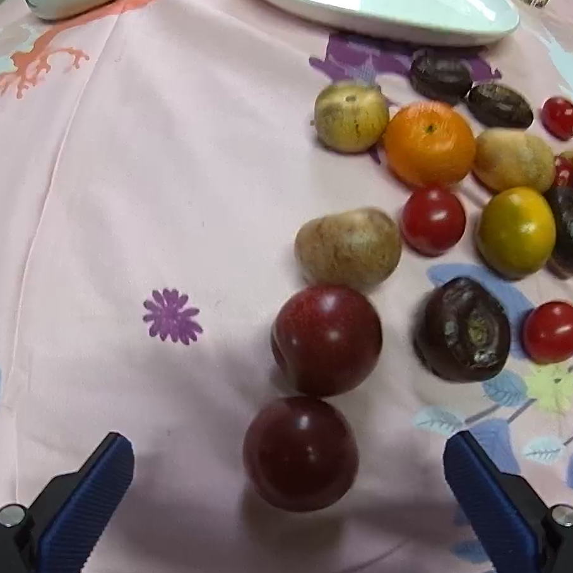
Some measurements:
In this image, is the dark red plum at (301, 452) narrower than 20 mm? No.
